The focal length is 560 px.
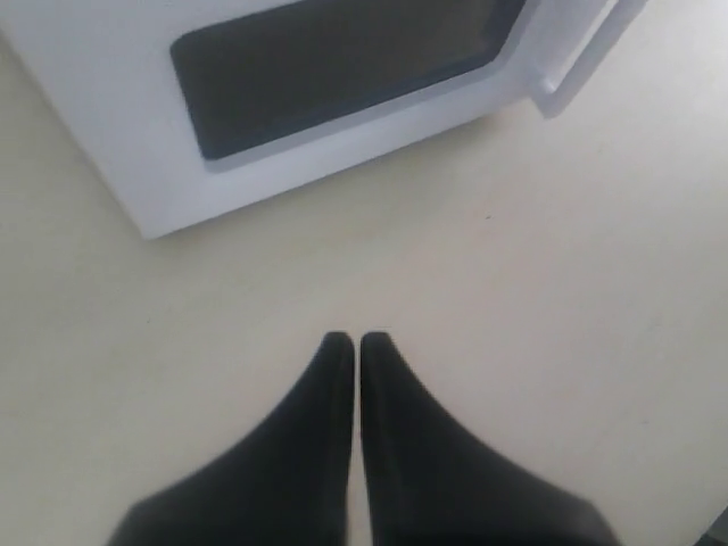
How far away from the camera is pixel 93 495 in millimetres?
358

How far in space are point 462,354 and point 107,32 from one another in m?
0.306

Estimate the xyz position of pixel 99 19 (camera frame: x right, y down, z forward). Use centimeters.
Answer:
(-10.5, -9.1, 22.6)

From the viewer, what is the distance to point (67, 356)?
389 mm

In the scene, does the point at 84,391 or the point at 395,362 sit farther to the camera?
the point at 84,391

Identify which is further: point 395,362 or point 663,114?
point 663,114

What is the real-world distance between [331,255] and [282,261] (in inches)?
1.50

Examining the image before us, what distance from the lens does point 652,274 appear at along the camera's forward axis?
45.8cm

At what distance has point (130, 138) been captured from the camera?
294mm

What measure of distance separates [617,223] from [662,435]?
0.169 m

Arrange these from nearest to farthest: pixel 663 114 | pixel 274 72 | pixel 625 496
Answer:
pixel 274 72
pixel 625 496
pixel 663 114

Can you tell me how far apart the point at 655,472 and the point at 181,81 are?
0.398 meters

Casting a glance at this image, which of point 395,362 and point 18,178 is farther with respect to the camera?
point 18,178

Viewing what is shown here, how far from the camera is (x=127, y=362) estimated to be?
1.283 ft

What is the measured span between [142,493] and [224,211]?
0.196 m

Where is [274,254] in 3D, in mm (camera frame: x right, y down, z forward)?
(-68, 5, 433)

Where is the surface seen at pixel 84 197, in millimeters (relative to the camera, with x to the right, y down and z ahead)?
(-214, -39, 435)

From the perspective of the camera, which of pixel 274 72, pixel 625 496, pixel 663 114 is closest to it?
pixel 274 72

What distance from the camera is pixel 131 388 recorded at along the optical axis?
0.385 meters

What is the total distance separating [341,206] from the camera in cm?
45.5

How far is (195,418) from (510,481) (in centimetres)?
35.6

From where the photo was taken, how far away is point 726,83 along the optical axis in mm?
546

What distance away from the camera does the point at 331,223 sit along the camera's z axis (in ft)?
1.469
